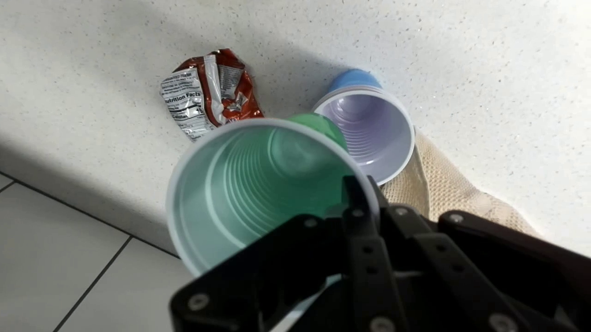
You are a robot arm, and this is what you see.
> In terms of depth, which comes first from the camera: pixel (15, 160) or pixel (262, 220)?
Pixel (262, 220)
> please estimate depth for the green cup at (259, 185)
Approx. 0.228 m
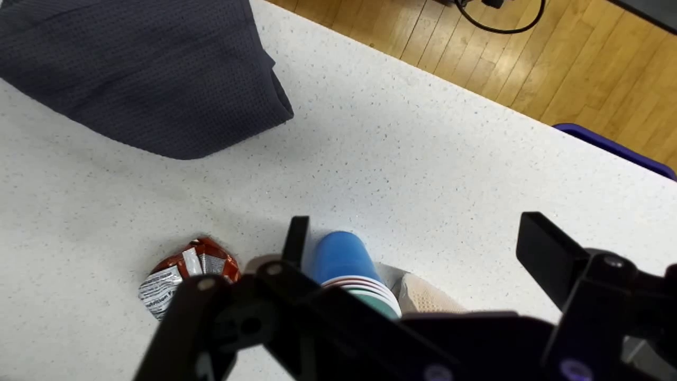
> In terms of depth, which comes first from the camera: pixel (566, 188) or the cups at (343, 259)?
The cups at (343, 259)
> please estimate depth for pixel (272, 213)
Approx. 0.432 m
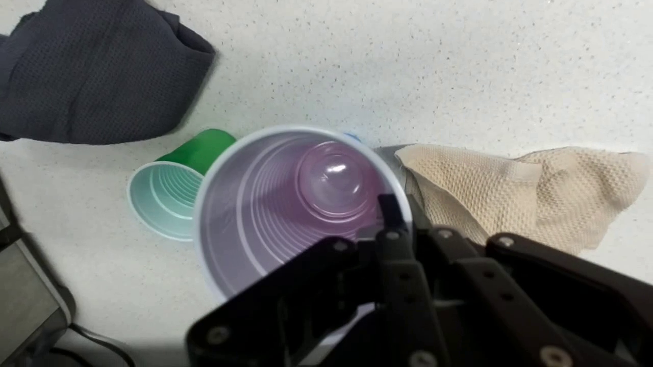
> In terms of depth, which comes first from the camera: the held cup at (285, 214) or pixel (316, 345)?
Pixel (316, 345)
> please estimate depth for pixel (88, 204)
Approx. 0.518 m
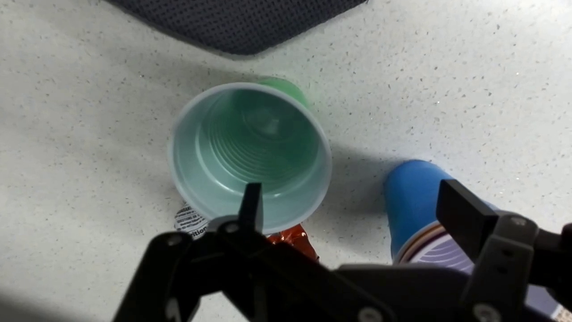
> In terms of depth, which comes first from the camera: pixel (224, 184) or pixel (209, 70)?
Pixel (224, 184)
> please estimate depth for pixel (15, 65)
Approx. 0.297 m
